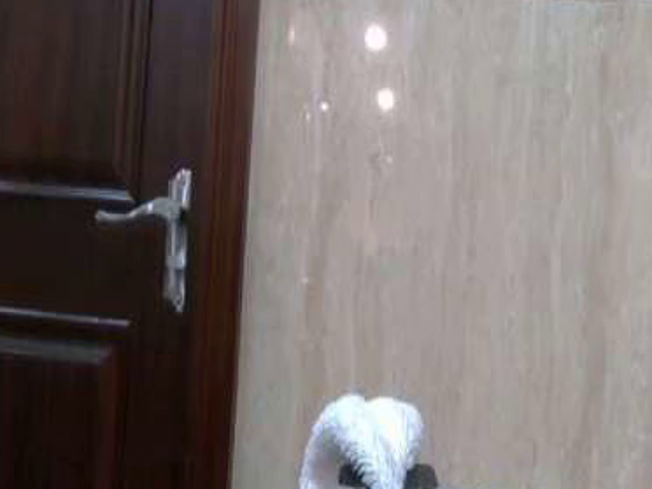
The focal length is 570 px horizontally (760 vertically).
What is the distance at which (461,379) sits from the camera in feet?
2.089

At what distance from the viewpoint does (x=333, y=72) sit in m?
0.686

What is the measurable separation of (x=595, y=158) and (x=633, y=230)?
74mm

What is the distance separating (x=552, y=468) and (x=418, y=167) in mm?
299

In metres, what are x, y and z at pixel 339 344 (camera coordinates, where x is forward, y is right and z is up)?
(0.661, 0.017, -0.088)

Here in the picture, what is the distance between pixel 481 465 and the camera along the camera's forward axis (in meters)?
0.626

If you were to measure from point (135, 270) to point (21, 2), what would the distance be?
33.7cm

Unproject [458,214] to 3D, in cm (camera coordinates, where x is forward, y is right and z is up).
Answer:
(65.1, 15.3, 2.5)

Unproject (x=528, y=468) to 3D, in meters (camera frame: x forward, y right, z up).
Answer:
(0.618, 0.229, -0.190)

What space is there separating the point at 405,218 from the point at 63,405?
0.520 meters

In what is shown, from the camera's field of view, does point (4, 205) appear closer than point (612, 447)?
No

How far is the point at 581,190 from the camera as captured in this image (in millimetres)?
632

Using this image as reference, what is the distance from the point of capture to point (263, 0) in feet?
2.288

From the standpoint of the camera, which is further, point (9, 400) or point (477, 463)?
point (9, 400)

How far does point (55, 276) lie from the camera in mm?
820

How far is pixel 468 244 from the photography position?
2.122 feet

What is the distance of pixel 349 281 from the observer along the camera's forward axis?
2.180 feet

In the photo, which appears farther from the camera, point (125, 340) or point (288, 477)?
point (125, 340)

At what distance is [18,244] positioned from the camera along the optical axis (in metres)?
0.831

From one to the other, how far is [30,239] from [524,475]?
70.4cm

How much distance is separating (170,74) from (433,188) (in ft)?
1.297
